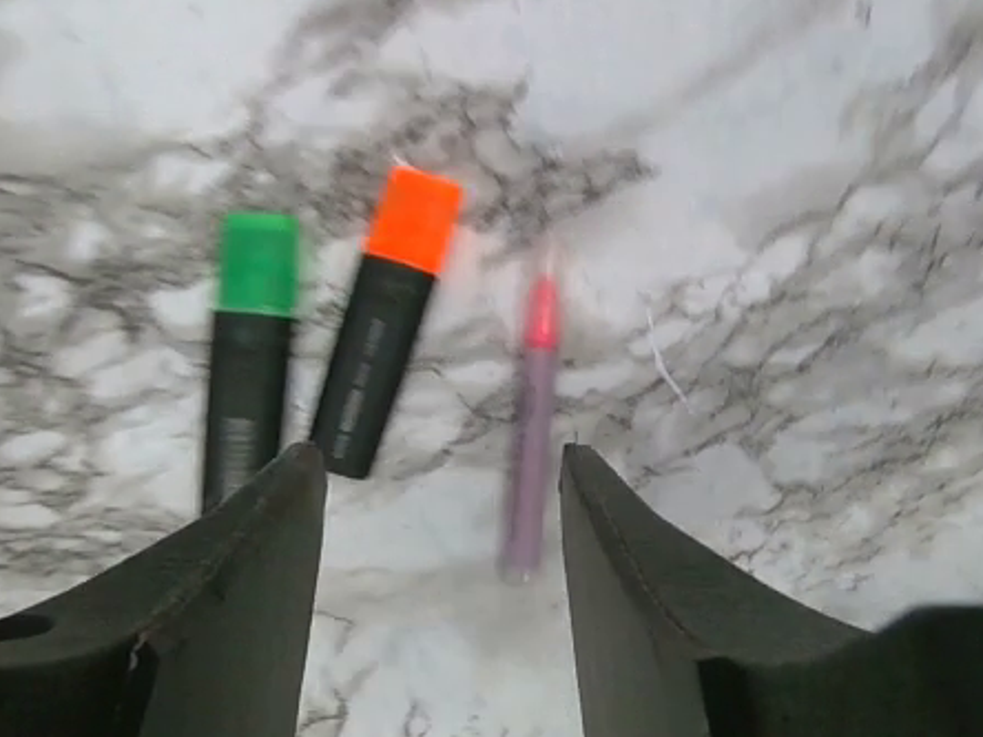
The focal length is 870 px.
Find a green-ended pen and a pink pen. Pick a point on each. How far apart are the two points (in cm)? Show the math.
Green-ended pen: pixel (251, 330), depth: about 28.4 cm
Pink pen: pixel (523, 543), depth: about 30.0 cm
Gap across the image: about 11.6 cm
Depth gap = 30.0 - 28.4 = 1.6 cm
Straight-line distance = sqrt(gap across the image^2 + depth gap^2) = sqrt(11.6^2 + 1.6^2) = 11.7 cm
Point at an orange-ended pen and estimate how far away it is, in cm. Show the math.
Pixel: (410, 237)
Opposite edges: (332, 469), (430, 176)
Size in pixels = sqrt((430 - 332)^2 + (469 - 176)^2) = 309 px
Physical size: about 10.4 cm
Distance from the camera = focal length * physical size / size in pixels = 870 * 10.4 / 309 = 29.3 cm
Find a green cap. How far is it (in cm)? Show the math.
Pixel: (257, 242)
Opposite edges: (256, 312), (261, 215)
Size in pixels = sqrt((261 - 256)^2 + (312 - 215)^2) = 97 px
Physical size: about 3.3 cm
Distance from the camera = focal length * physical size / size in pixels = 870 * 3.3 / 97 = 29.6 cm
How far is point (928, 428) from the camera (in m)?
0.317
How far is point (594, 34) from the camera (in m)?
0.319
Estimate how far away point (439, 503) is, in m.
0.301
